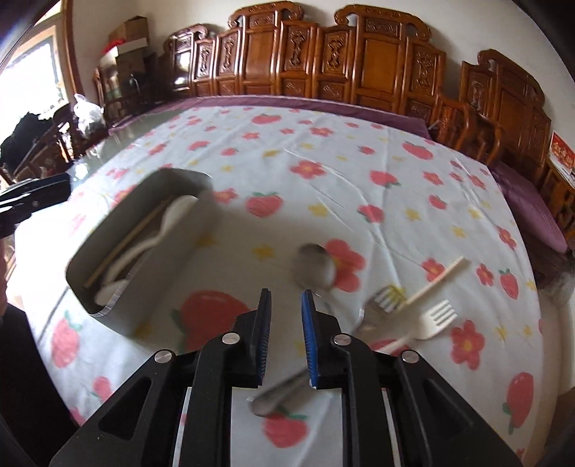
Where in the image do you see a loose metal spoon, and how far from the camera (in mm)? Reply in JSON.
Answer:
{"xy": [313, 266], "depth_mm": 221}

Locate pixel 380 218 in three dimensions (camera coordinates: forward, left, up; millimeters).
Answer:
(271, -123, 32)

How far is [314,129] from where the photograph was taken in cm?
45.6

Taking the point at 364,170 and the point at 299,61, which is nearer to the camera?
the point at 364,170

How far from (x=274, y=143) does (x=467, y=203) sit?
1.272 ft

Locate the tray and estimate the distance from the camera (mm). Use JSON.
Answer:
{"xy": [162, 273], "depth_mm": 197}

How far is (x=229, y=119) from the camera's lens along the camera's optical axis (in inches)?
21.02

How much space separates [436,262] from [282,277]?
0.610 ft

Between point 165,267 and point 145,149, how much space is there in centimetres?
45.2

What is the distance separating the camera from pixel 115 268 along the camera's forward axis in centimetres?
19.9

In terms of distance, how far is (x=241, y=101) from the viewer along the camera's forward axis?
103.3 centimetres

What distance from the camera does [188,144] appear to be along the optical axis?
17.30 inches

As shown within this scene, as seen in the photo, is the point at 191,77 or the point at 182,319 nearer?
the point at 182,319

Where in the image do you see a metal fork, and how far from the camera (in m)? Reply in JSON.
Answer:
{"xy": [385, 302], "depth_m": 0.193}

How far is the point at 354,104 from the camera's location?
98.1 cm

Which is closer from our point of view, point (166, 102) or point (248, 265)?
point (248, 265)

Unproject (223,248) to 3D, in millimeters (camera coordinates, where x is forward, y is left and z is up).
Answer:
(246, 72, -7)

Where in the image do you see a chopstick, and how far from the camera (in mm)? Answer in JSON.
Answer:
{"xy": [435, 280], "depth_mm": 206}

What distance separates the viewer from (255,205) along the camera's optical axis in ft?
0.95

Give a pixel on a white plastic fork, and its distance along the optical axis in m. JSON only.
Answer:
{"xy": [435, 316], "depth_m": 0.171}

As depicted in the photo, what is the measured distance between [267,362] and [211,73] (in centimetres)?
169.2

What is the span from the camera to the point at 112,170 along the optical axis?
41.2 cm
